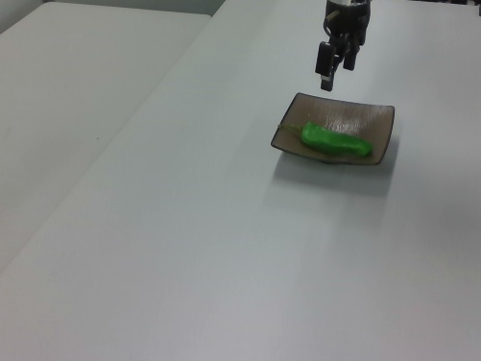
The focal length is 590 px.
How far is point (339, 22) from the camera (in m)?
1.02
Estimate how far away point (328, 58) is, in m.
1.04
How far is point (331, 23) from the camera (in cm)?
103.6
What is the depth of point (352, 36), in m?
1.07
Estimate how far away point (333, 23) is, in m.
1.03
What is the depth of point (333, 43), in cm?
103.9
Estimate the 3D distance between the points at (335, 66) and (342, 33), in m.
0.06
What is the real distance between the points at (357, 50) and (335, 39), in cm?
10.1
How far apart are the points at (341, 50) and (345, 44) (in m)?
0.01
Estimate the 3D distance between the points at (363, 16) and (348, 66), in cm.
15.2
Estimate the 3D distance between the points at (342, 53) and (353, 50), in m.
0.08
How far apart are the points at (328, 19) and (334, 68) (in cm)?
8.9
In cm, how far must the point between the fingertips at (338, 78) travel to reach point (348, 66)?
4.3
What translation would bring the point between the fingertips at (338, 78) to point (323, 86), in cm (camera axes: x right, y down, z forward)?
-3.8, 2.1, -3.8
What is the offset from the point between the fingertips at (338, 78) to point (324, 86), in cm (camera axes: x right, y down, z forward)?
-3.6, 2.1, -4.0
